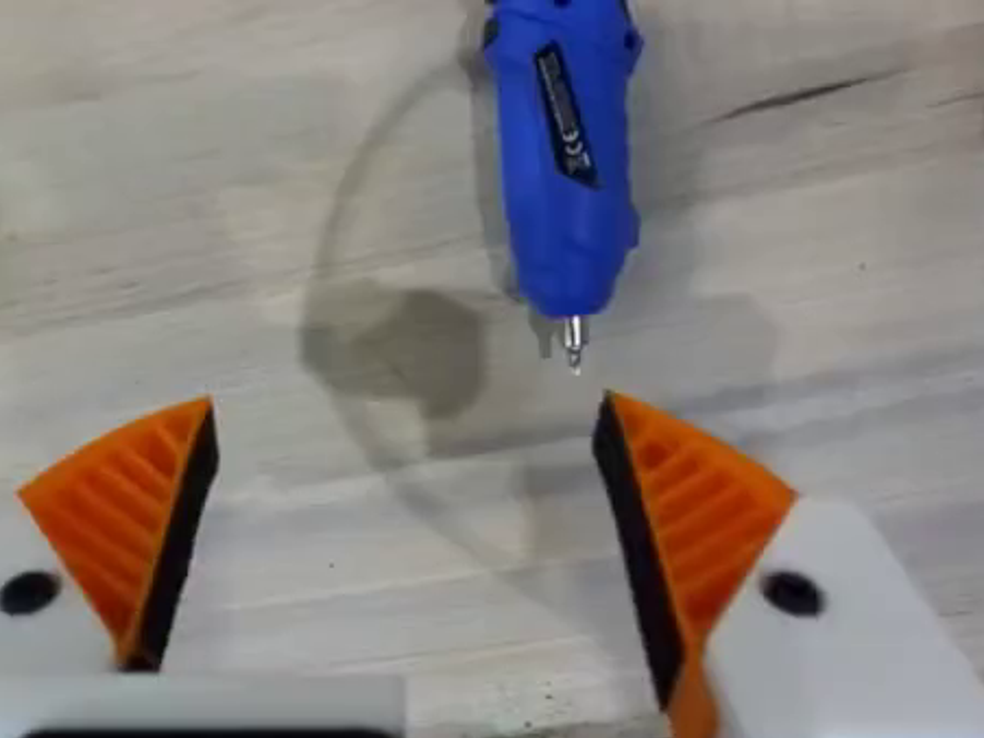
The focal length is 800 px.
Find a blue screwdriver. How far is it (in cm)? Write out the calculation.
Position in the image: (561, 44)
Edges: (502, 186), (629, 186)
Span in pixels = 629 - 502 = 127 px
True span ~ 4.5 cm
Distance = focal length * true span / span in pixels = 800 * 4.5 / 127 = 28.3 cm
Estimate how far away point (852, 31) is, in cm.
30.4
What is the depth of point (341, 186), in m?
0.332
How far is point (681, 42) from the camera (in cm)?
30.9
